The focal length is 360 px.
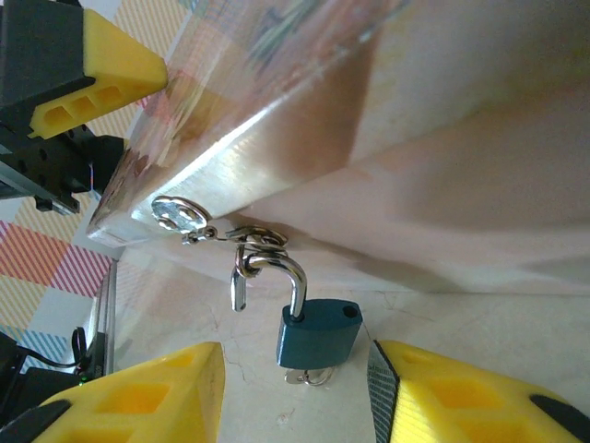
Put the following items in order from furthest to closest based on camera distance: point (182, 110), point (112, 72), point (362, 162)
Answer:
point (112, 72)
point (182, 110)
point (362, 162)

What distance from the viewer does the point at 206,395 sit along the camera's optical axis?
0.077 m

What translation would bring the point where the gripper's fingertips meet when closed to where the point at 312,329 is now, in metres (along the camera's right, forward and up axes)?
(0.005, 0.015, 0.003)

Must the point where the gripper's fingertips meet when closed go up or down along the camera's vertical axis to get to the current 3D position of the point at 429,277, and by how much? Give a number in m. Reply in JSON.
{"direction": "up", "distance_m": 0.020}

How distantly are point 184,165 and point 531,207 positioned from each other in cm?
6.0

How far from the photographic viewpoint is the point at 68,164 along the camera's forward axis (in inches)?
8.83

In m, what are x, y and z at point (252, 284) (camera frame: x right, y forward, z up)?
(-0.021, 0.201, -0.034)

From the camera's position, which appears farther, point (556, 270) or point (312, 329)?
point (312, 329)

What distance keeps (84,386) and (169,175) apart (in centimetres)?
4.5

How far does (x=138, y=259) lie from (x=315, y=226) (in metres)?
0.444

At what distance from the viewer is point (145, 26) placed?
569mm

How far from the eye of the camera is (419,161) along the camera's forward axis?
2.08 inches

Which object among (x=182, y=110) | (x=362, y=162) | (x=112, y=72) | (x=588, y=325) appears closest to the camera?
(x=362, y=162)

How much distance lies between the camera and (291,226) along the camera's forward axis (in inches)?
3.46

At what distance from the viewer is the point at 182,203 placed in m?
0.080

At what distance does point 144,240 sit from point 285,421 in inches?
3.50

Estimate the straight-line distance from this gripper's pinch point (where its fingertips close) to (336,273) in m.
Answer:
0.036

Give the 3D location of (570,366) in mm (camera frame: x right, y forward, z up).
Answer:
(61, 78, -31)

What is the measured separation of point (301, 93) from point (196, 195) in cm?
4.1

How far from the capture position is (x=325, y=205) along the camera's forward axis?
0.235 ft

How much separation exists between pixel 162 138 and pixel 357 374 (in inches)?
3.86

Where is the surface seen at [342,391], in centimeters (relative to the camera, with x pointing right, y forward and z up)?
(1.8, 12.4, -5.8)

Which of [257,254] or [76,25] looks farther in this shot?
[76,25]

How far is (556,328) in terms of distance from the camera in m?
0.083

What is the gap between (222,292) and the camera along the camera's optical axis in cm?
23.2

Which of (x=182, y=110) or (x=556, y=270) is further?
(x=182, y=110)

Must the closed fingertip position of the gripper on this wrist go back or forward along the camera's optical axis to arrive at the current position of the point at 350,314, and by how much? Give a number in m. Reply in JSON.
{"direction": "forward", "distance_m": 0.024}
